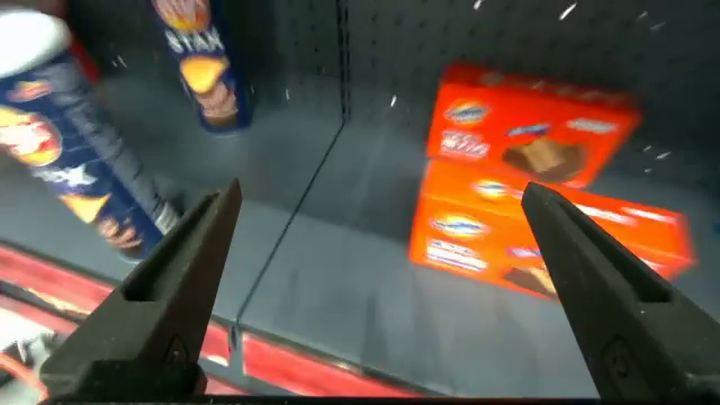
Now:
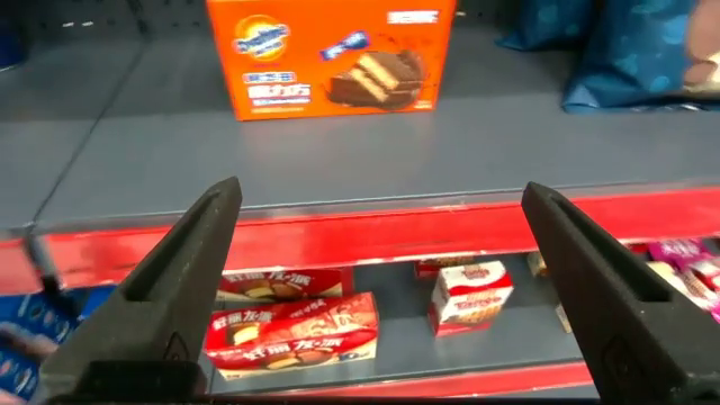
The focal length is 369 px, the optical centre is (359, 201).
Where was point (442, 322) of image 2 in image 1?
out of view
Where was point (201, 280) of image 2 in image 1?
on the gripper
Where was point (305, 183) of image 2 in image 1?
[460, 366]
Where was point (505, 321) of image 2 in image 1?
out of view
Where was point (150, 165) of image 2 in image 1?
[329, 288]
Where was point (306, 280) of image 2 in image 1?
hidden
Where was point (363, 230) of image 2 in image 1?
out of view
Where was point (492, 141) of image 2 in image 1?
hidden
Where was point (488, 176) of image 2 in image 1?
out of view
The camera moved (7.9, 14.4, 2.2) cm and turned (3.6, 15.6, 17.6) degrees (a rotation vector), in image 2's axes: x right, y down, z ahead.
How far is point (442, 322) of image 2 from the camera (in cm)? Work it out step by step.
Match in image 1: out of view, so can't triangulate
Depth ~ 59.1 cm
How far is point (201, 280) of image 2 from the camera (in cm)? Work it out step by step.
Match in image 1: it moves with the camera, so can't triangulate
Depth ~ 9.0 cm
